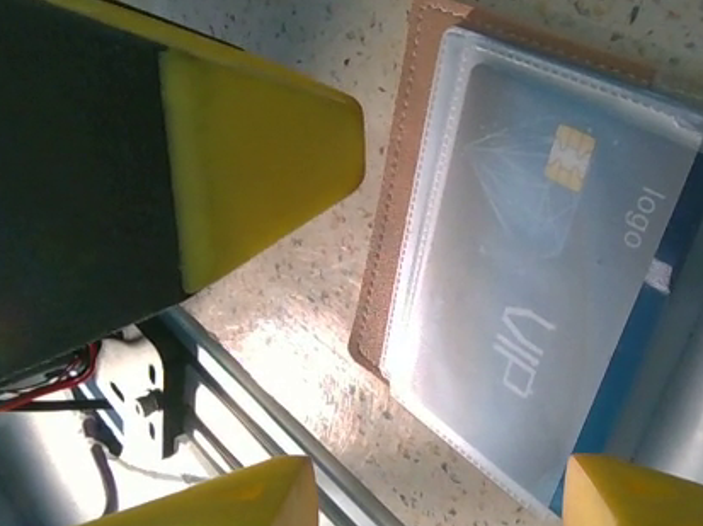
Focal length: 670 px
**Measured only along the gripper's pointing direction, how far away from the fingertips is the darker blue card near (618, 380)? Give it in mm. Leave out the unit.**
35

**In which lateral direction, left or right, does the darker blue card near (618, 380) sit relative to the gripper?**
right

